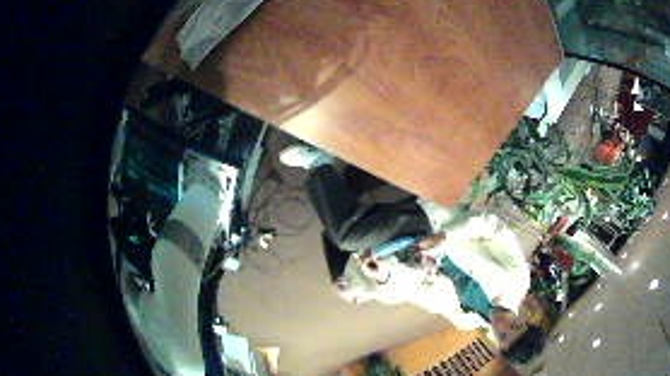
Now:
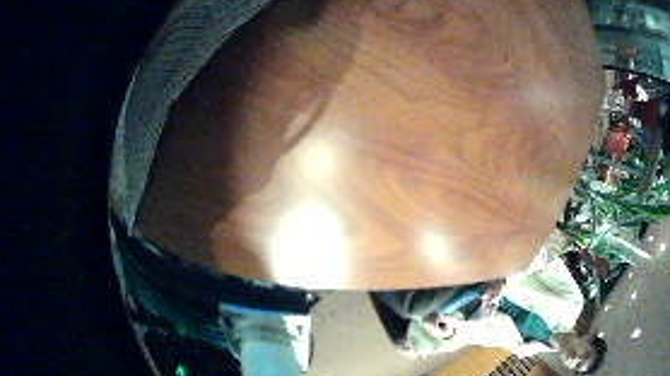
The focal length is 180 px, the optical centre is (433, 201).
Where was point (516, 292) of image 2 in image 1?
[458, 253]
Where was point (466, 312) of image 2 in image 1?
[401, 257]
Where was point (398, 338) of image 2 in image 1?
[337, 276]
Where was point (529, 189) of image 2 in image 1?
[424, 93]
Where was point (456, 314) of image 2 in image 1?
[391, 258]
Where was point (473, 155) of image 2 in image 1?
[355, 44]
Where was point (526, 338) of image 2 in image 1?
[465, 308]
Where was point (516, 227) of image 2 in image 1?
[415, 130]
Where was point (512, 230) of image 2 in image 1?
[409, 129]
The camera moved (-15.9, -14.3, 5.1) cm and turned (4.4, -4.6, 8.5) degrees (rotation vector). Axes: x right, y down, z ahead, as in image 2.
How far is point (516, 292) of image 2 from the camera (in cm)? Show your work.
In image 1: (458, 253)
Lens distortion: too large to triangulate
Depth by eye ≈ 70.1 cm
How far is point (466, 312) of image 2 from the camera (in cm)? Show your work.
In image 1: (401, 257)
Lens distortion: too large to triangulate
Depth by eye ≈ 61.8 cm
